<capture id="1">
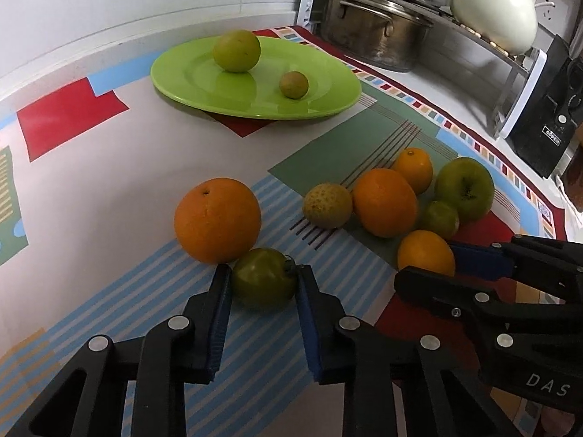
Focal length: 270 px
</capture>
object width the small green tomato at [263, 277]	1.0 in
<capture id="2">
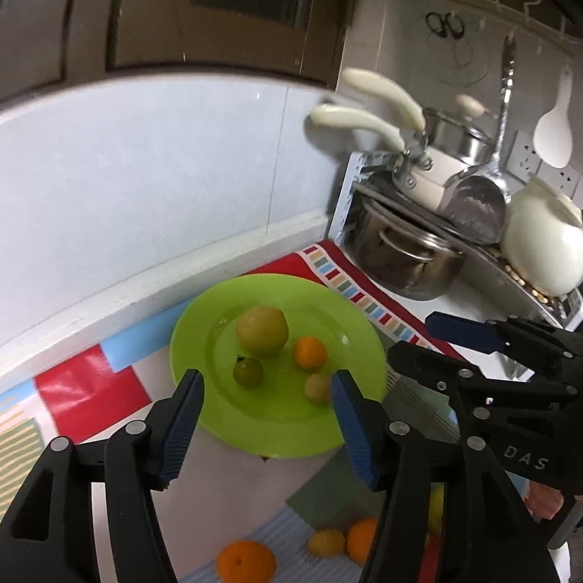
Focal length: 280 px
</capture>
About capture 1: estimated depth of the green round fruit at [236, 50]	9.3 in
